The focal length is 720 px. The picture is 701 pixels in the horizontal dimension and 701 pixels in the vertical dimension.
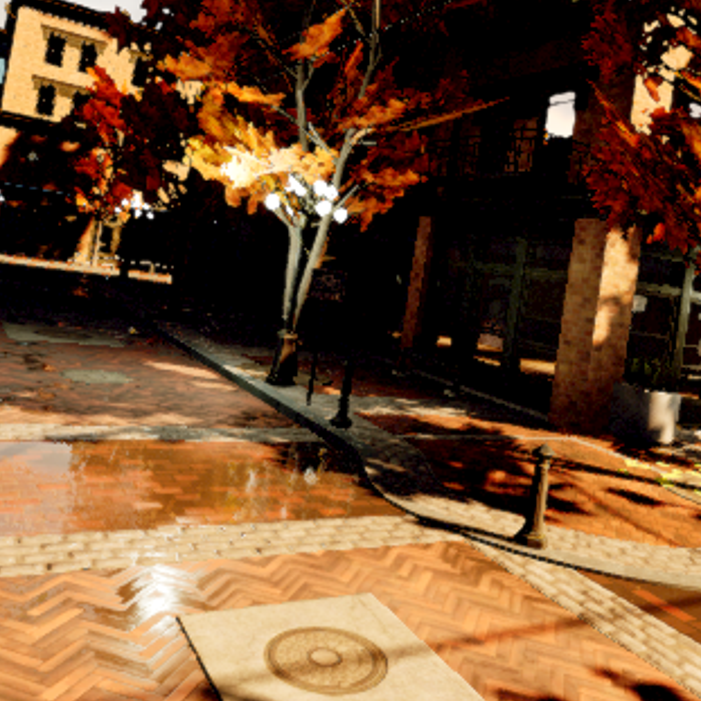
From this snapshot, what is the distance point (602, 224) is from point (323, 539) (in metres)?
7.71

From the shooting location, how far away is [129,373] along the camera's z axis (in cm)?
1227

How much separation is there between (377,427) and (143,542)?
4.78 metres

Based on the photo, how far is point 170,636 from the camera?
450 cm

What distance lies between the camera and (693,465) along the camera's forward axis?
10572mm

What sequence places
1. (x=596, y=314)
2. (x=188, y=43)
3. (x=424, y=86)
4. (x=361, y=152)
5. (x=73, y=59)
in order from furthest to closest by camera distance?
1. (x=73, y=59)
2. (x=361, y=152)
3. (x=424, y=86)
4. (x=188, y=43)
5. (x=596, y=314)

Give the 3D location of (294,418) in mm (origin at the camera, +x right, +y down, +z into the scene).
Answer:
(-735, 862, 10412)

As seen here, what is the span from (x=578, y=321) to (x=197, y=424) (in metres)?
6.34

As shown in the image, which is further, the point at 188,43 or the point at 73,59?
the point at 73,59

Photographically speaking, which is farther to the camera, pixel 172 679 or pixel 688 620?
pixel 688 620

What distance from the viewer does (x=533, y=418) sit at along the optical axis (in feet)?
41.1

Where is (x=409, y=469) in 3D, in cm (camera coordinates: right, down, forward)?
(70, 128, 837)

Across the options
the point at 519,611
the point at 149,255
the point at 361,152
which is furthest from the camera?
the point at 149,255

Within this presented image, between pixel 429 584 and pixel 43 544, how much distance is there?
8.99ft

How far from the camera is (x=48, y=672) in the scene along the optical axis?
404 centimetres

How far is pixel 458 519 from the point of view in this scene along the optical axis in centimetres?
704

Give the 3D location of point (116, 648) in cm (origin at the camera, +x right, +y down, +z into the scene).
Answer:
(-124, 156, 432)

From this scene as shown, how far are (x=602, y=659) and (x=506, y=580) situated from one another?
1127mm

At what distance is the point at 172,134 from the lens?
18328 mm

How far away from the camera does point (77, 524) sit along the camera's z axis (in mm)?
5890

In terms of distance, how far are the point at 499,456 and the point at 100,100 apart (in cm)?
3798

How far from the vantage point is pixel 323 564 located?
18.9ft

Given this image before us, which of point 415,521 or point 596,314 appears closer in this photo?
point 415,521
